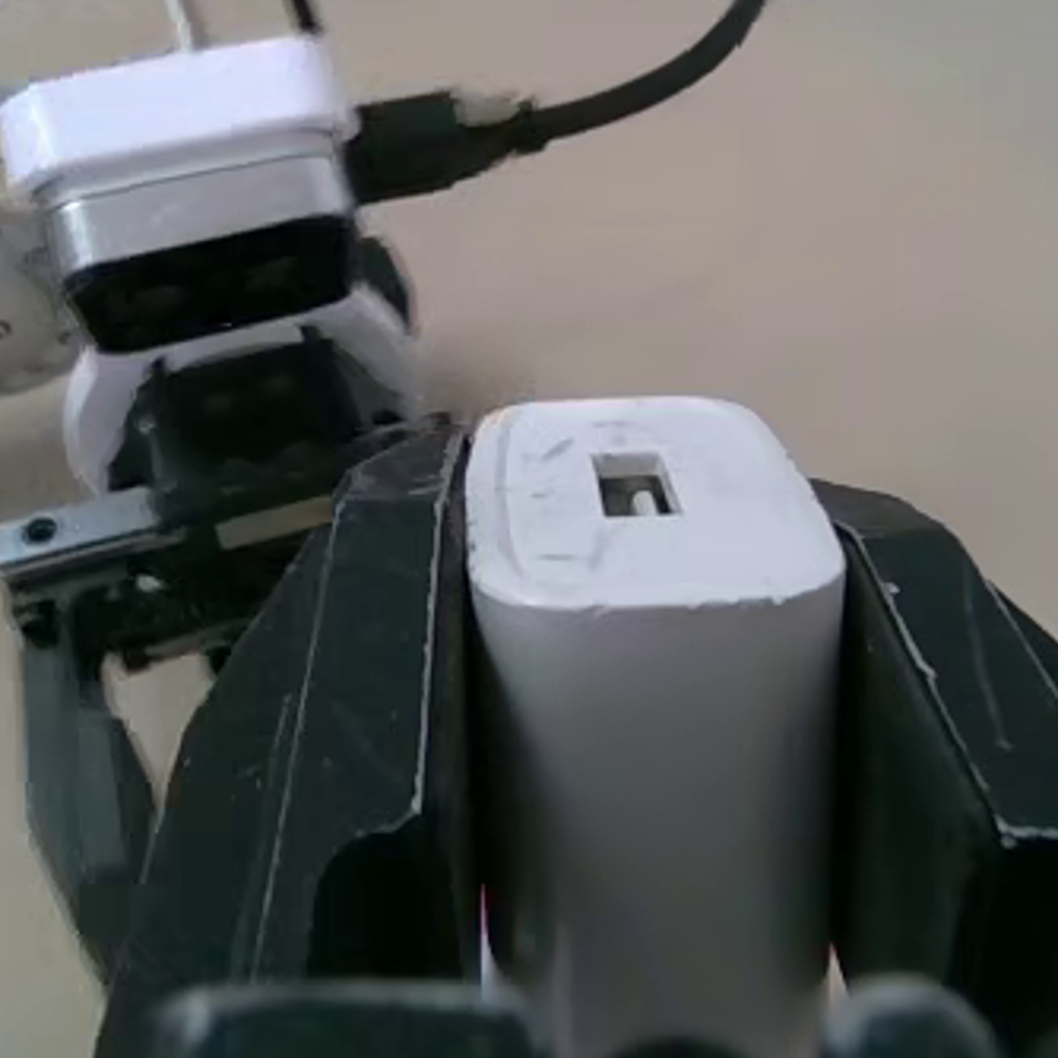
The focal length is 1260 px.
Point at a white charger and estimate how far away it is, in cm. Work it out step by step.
Position in the image: (650, 549)
Edge pixels: (489, 752), (831, 747)
Apparent size = √((831 - 489)² + (752 - 747)²) = 342 px
Real size ≈ 2.0 cm
Distance = focal length × real size / apparent size = 1260 × 2.0 / 342 = 7.4 cm
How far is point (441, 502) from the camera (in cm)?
8.0
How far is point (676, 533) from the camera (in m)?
0.075
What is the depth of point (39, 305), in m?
0.277
